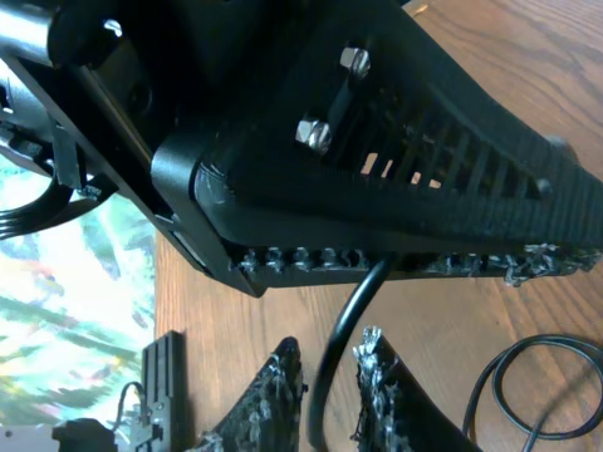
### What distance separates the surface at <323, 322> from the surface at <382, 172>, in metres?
Straight line: 0.416 metres.

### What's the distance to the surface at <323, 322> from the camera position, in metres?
It's roughly 0.482 metres from the lens.

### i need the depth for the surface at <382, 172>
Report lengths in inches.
The depth is 3.4 inches.

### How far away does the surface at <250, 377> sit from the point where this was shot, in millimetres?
498 millimetres or so.

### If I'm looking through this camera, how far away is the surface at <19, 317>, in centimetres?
It's roughly 101.7 centimetres from the lens.

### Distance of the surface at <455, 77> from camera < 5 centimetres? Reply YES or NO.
NO

